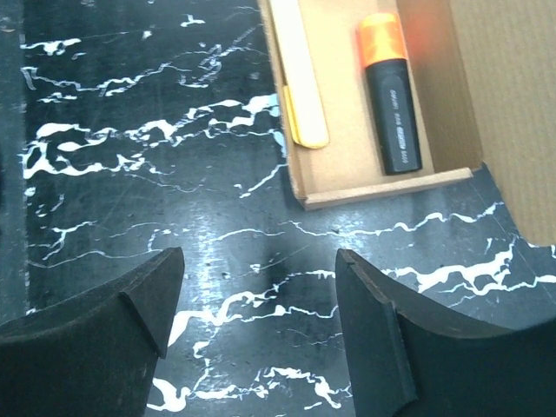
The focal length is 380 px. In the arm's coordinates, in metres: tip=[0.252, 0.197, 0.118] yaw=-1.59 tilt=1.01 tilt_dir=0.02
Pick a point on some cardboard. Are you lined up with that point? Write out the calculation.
Cardboard: at (527, 77)
Where the gripper would land if lowered vertically: (271, 260)
Offset right in the picture ≈ 0.124 m
Offset up in the picture ≈ 0.081 m
Picture right, in the arm's axes = (cos(yaw), sin(yaw)) = (cos(-1.59), sin(-1.59)) = (-0.019, -1.000)
Picture up, in the arm's axes = (-sin(yaw), cos(yaw)) = (1.000, -0.019)
Move = offset right * picture right + offset up * picture up = 0.124 * (-0.019, -1.000) + 0.081 * (1.000, -0.019) = (0.079, -0.126) m
Target = tip + move = (0.252, 0.197) + (0.079, -0.126) = (0.331, 0.071) m
Length of the move = sqrt(0.079^2 + (-0.126)^2) = 0.149 m
Lined up (within 0.02 m)? 0.149 >= 0.02, so no
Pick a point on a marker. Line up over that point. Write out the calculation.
Marker: at (381, 43)
Where the gripper would land if lowered vertically: (271, 260)
Offset right in the picture ≈ 0.073 m
Offset up in the picture ≈ 0.138 m
Picture right, in the arm's axes = (cos(yaw), sin(yaw)) = (cos(-1.59), sin(-1.59)) = (-0.019, -1.000)
Picture up, in the arm's axes = (-sin(yaw), cos(yaw)) = (1.000, -0.019)
Move = offset right * picture right + offset up * picture up = 0.073 * (-0.019, -1.000) + 0.138 * (1.000, -0.019) = (0.137, -0.076) m
Target = tip + move = (0.252, 0.197) + (0.137, -0.076) = (0.389, 0.121) m
Length of the move = sqrt(0.137^2 + (-0.076)^2) = 0.157 m
Already lined up (within 0.02 m)? 0.157 >= 0.02, so no
